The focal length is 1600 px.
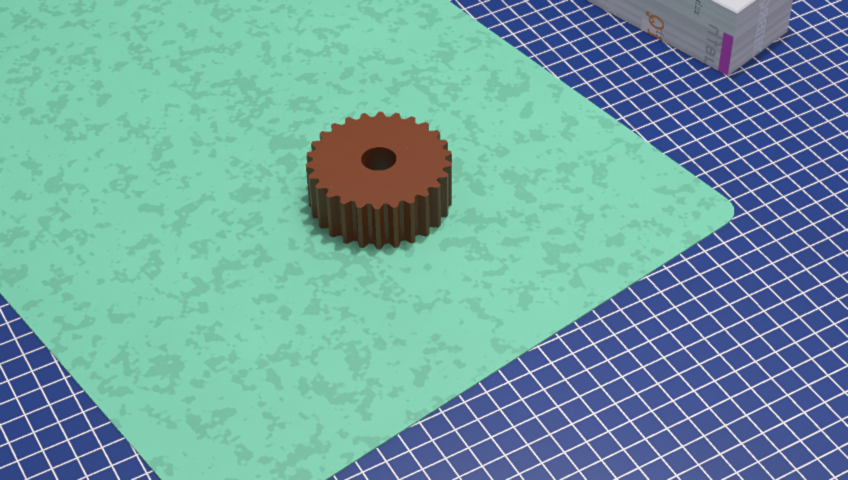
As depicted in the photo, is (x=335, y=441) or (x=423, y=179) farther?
(x=423, y=179)

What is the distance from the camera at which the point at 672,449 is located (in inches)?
23.02

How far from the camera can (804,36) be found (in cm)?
76.0

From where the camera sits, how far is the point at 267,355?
61.9 cm

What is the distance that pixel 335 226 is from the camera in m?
0.66

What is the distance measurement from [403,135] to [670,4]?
6.05 inches

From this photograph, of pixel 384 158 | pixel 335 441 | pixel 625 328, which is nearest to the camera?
pixel 335 441

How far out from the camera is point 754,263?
0.65 meters

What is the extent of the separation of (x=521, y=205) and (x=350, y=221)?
75 millimetres

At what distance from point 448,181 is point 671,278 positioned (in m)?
0.10

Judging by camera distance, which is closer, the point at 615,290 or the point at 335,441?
the point at 335,441

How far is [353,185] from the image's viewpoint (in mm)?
654

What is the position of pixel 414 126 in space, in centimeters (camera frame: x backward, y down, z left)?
(-68.1, -4.8, 0.4)

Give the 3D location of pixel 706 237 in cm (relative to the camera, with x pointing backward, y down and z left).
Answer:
(-66.4, -0.1, -11.7)

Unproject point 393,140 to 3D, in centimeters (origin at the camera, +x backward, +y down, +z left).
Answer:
(-67.4, -4.2, 1.3)

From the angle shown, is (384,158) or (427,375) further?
(384,158)

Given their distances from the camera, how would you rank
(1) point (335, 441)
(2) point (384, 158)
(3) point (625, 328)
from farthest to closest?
1. (2) point (384, 158)
2. (3) point (625, 328)
3. (1) point (335, 441)

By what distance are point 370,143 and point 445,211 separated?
43 mm

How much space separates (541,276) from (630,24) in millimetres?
177

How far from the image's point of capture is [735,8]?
71.5cm

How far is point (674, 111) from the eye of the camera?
72.2 cm

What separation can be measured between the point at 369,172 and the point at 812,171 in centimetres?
19.3

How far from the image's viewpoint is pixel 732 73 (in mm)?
741
